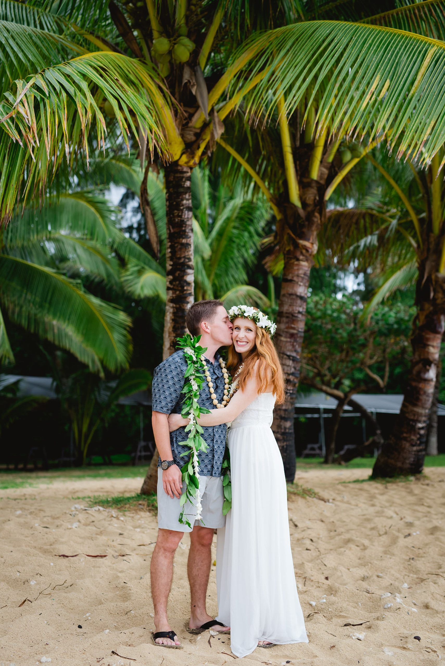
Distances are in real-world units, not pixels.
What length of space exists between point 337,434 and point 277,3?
58.1 ft

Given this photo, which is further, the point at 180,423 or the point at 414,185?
the point at 414,185

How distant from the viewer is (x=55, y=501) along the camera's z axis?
20.7ft

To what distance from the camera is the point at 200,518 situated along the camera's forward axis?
3.07 metres

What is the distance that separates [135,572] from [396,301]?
16032 millimetres

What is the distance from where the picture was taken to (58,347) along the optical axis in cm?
1561

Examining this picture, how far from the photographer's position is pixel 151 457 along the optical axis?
17375 mm

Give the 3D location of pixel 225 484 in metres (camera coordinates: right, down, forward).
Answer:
(0.02, 0.90, 3.20)

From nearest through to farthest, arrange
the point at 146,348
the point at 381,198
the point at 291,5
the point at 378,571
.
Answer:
the point at 378,571
the point at 291,5
the point at 381,198
the point at 146,348

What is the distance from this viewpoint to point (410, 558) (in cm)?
470

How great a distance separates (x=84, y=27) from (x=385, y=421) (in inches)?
719

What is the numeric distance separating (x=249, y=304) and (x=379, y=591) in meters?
10.7

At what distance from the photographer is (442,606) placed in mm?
3629

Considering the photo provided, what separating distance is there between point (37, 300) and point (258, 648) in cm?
879

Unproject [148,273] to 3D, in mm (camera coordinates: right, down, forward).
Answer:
(-1739, -1396, 12789)

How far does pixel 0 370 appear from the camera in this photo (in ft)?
50.8

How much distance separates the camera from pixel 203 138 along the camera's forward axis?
5.28 metres

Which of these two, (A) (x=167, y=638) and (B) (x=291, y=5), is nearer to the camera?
(A) (x=167, y=638)

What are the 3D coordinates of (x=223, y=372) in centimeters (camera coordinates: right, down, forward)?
(0, 24, 334)

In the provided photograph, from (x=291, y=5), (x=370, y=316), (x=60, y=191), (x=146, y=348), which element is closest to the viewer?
(x=291, y=5)

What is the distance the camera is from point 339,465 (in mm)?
14148

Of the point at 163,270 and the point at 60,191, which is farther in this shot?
the point at 163,270

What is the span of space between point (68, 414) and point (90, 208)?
258 inches
